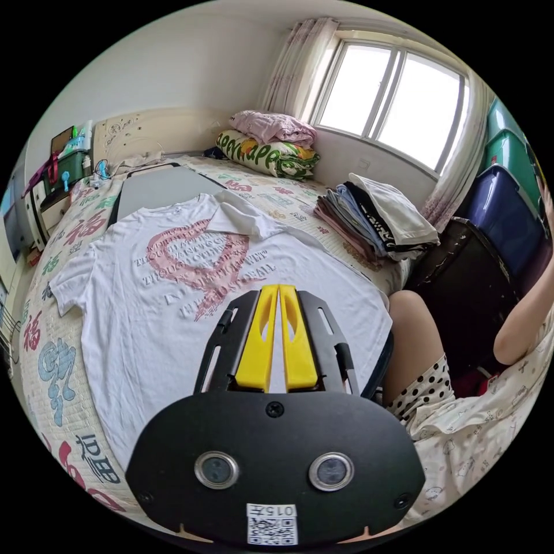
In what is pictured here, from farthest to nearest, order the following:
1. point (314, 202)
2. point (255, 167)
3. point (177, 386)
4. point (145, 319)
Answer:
point (255, 167) → point (314, 202) → point (145, 319) → point (177, 386)

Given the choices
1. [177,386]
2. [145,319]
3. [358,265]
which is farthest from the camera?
[358,265]

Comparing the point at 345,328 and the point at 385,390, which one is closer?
the point at 345,328

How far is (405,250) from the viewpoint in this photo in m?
0.59

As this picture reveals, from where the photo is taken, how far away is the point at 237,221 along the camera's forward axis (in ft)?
1.80

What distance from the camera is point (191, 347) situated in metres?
0.25

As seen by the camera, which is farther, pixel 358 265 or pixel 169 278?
pixel 358 265

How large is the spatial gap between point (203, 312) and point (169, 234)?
0.32 meters

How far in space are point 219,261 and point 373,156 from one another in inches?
71.68

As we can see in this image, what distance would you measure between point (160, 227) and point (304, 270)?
503mm

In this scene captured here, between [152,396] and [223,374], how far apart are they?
256 mm

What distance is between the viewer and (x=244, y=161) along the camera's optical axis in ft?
4.68

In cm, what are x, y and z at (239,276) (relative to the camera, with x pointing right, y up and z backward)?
(-9.5, 1.7, -38.7)

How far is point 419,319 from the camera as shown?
43.4cm

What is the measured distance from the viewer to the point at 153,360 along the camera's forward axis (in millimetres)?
211

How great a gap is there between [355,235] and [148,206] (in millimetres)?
960

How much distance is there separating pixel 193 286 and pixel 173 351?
0.492 ft

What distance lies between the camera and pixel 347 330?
35.7 cm

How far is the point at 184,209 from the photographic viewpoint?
54.4cm

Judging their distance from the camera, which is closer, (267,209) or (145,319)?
(145,319)

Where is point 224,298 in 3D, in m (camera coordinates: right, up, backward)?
(-0.116, -0.034, -0.335)

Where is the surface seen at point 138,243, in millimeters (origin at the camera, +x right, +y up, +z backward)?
(-426, 121, -373)

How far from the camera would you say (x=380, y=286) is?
1.835 ft
